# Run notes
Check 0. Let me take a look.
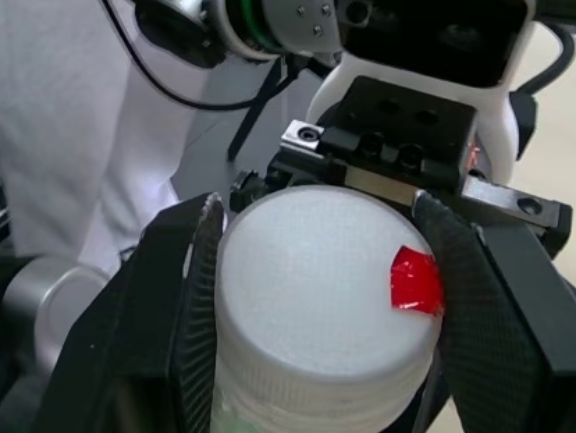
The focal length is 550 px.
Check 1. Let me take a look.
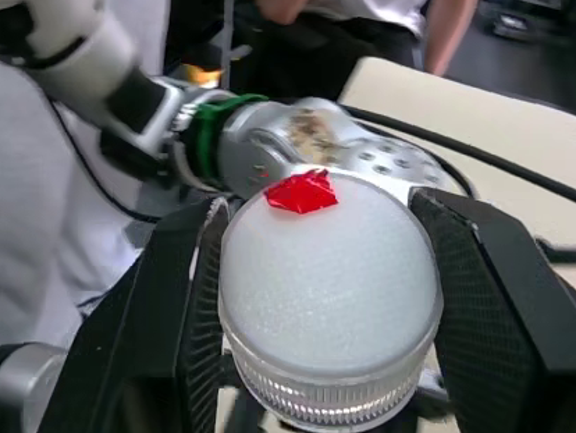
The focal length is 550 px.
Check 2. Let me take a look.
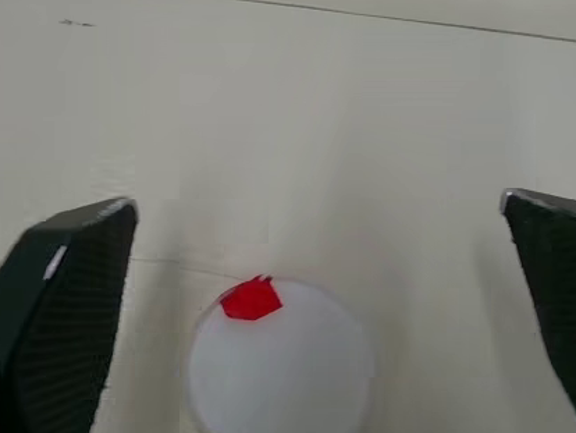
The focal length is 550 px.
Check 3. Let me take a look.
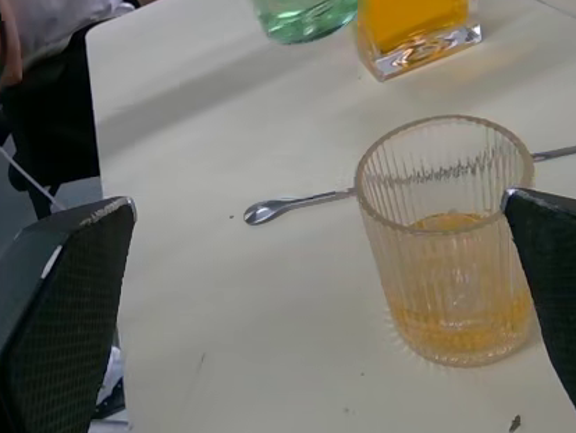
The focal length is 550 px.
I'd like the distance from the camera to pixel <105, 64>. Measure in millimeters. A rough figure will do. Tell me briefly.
583mm or so.
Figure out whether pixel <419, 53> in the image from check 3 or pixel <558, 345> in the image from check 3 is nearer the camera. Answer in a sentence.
Pixel <558, 345> in the image from check 3 is closer to the camera.
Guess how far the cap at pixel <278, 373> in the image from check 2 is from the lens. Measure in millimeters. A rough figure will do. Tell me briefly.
Close to 110mm.
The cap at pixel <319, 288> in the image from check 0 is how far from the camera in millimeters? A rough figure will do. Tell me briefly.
Roughly 87mm from the viewpoint.
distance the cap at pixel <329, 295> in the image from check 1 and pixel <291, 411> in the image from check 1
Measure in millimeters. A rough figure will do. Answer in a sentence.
My estimate is 20mm.
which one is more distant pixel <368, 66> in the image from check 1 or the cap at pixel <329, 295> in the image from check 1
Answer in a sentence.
Pixel <368, 66> in the image from check 1 is the farther one.
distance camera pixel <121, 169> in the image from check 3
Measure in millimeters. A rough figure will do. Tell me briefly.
Somewhere near 430mm.
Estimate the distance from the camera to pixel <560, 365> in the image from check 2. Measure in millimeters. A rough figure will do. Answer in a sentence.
It's 85mm away.
